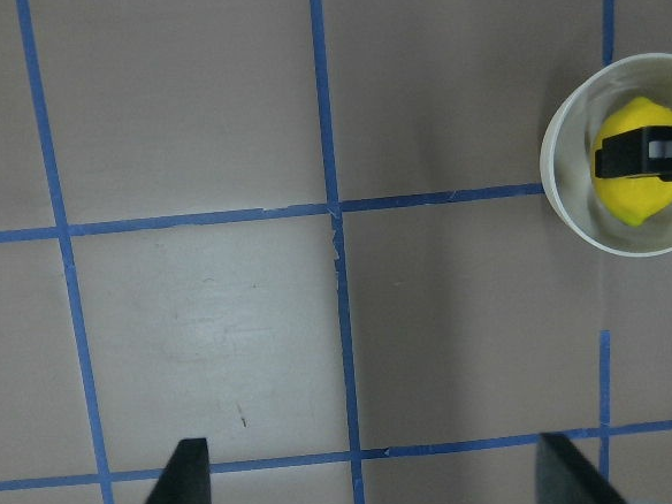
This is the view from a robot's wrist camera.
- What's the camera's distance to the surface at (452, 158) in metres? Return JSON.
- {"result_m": 0.467}
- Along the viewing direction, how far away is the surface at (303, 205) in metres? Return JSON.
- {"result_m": 0.470}
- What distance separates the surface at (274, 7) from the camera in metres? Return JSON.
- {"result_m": 0.441}
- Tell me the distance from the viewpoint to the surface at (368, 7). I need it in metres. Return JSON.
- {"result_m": 0.444}
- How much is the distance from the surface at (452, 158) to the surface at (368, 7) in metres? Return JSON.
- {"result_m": 0.144}
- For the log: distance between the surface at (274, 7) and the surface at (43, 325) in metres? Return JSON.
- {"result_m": 0.346}
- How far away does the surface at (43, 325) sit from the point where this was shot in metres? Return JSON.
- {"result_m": 0.479}
